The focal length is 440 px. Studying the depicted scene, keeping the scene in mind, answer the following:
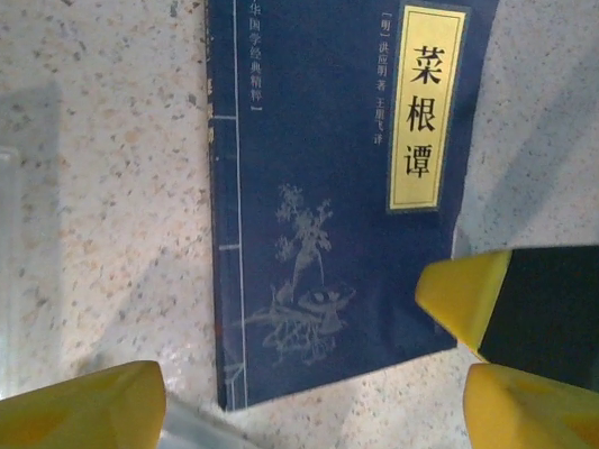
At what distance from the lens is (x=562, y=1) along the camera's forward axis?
0.314 meters

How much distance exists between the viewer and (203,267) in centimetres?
17.4

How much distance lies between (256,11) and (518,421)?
157mm

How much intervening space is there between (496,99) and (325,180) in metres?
0.158

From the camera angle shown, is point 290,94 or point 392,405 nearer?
point 290,94

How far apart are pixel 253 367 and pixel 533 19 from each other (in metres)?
0.291

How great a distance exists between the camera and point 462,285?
0.147m

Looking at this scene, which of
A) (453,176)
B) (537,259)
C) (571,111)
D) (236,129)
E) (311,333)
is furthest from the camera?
(571,111)

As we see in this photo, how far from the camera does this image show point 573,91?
33.6cm

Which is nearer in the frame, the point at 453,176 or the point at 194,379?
the point at 194,379

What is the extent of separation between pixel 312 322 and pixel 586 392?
0.127 metres

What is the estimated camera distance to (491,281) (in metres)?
0.138

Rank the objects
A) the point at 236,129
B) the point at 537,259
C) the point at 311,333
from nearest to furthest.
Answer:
the point at 537,259, the point at 236,129, the point at 311,333

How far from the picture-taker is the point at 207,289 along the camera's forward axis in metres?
0.176

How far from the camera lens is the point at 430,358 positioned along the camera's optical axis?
0.865 ft

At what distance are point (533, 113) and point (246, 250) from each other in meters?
0.244

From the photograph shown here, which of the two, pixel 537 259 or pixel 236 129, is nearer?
pixel 537 259

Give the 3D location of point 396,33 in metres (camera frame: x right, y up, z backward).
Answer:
(0.043, 0.086, -0.195)

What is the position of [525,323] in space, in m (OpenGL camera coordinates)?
(0.068, -0.030, -0.130)

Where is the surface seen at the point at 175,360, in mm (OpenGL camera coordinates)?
(-48, -53, -171)

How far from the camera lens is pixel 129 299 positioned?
15.9cm

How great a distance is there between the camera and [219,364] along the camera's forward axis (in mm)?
178

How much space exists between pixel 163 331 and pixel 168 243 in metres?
0.034
